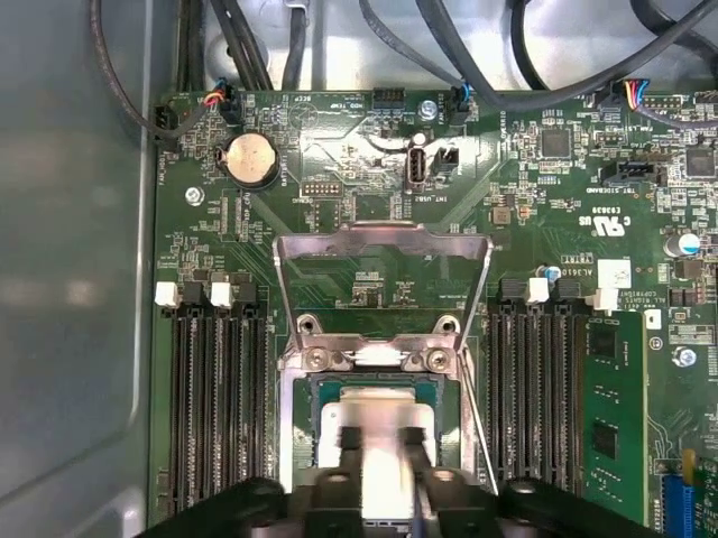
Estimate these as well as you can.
Depth estimate for the spot at (574, 47), please. Use mm. Number only. -> 195
Depth estimate for the spot at (116, 308), please. Use mm. Number only. -> 158
Depth estimate for the spot at (314, 326), please. Use mm. Number only. -> 176
Depth estimate for the spot at (562, 498), please. Use mm. Number only. -> 99
Depth estimate for the spot at (131, 517), please. Use mm. Number only. -> 169
